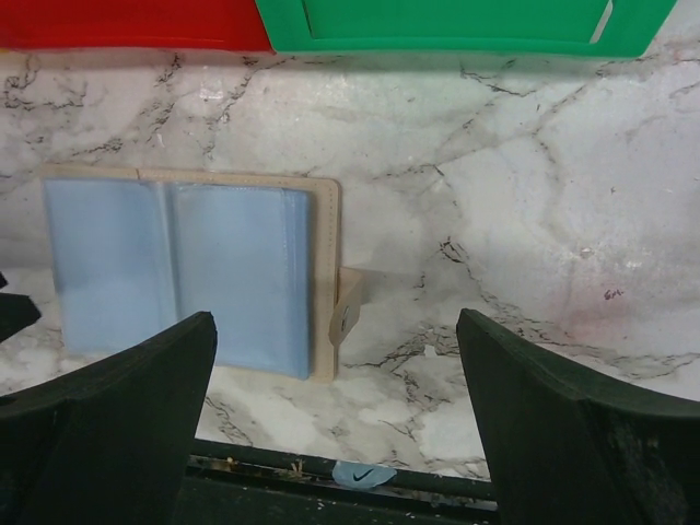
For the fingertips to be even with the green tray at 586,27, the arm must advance 5.3 cm.
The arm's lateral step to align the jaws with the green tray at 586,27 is 7.6 cm to the right.
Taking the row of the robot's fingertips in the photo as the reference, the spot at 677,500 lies below it.
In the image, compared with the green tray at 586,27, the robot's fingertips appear lower.
